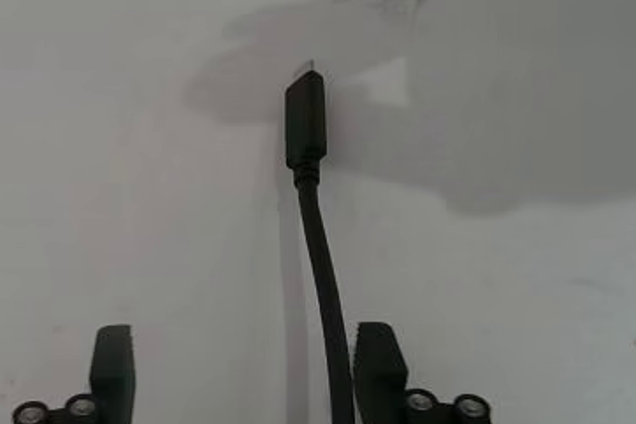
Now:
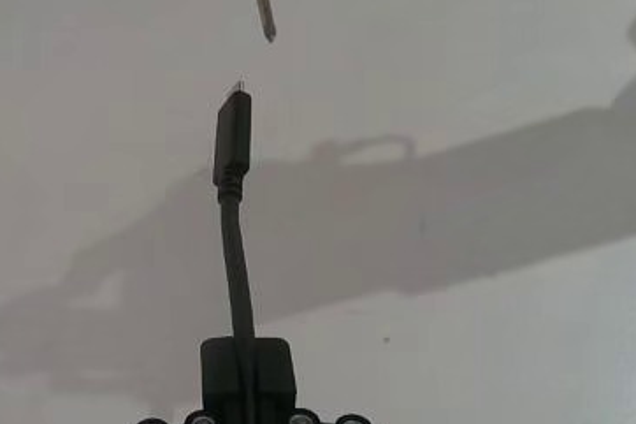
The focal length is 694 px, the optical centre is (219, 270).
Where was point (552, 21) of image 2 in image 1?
out of view
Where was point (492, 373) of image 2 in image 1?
out of view
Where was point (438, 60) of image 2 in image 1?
out of view
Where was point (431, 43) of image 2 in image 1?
out of view
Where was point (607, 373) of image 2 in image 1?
out of view
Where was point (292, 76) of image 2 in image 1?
out of view
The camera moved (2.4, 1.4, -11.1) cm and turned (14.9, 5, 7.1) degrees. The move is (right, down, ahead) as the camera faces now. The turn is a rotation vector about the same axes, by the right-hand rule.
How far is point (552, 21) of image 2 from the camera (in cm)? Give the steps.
In image 1: out of view, so can't triangulate
Estimated depth ~ 35.3 cm
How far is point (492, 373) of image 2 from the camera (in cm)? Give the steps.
In image 1: out of view, so can't triangulate
Estimated depth ~ 25.7 cm
